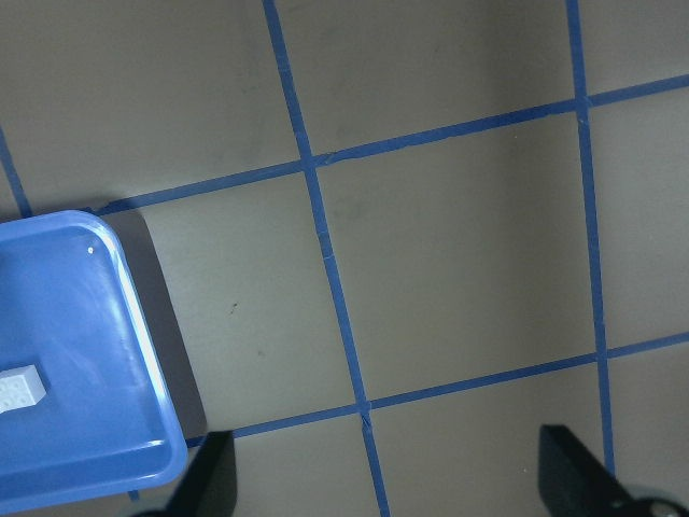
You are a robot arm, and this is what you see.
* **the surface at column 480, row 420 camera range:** 50 centimeters.
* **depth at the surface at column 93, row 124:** 41 centimeters.
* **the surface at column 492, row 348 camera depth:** 48 centimeters.
